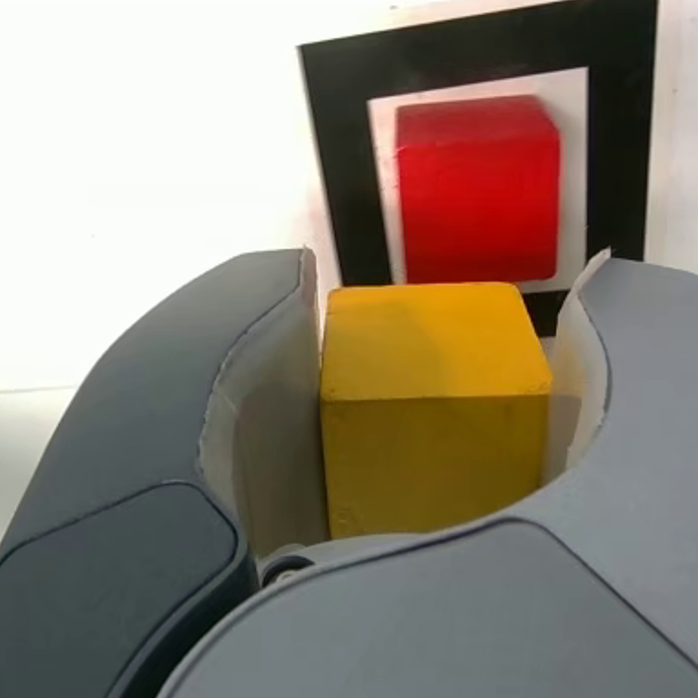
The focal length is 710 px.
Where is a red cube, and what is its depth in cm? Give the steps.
Location: (475, 159)
Opposite edges: (399, 191), (559, 188)
Apparent span = √((559 - 399)² + (191 - 188)²) = 160 px
Physical span ≈ 3.9 cm
Distance from the camera = focal length · physical span / apparent span = 710 · 3.9 / 160 = 17.3 cm
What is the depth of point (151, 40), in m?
0.206
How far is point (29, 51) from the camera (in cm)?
21.2
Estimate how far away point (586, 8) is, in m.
0.189
